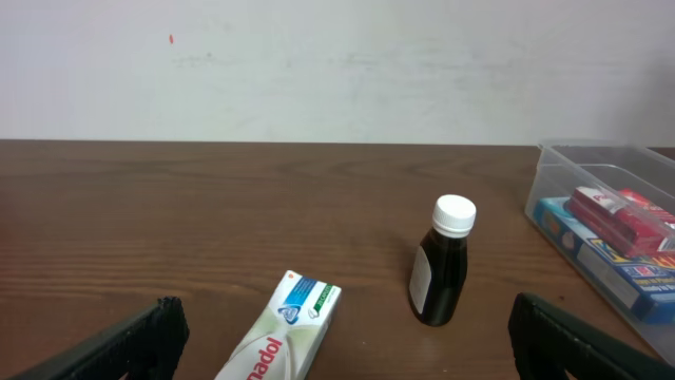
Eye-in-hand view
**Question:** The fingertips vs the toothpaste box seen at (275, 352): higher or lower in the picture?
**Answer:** The fingertips are higher in the picture.

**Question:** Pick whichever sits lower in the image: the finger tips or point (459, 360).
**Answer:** Point (459, 360) is lower in the image.

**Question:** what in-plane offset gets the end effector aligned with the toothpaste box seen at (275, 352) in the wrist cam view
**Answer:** Just 4.4cm to the left and 13.0cm down.

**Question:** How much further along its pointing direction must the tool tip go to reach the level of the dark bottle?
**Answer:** 14.1cm more.

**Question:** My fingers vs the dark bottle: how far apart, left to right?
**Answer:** It comes to 7.7cm to the right.

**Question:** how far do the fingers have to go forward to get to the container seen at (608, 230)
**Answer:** 20.9cm in the pointing direction.

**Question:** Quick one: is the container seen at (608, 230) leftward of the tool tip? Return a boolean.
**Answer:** False

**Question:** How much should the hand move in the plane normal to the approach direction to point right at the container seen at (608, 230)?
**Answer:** Go 26.1cm to the right and 10.8cm down.

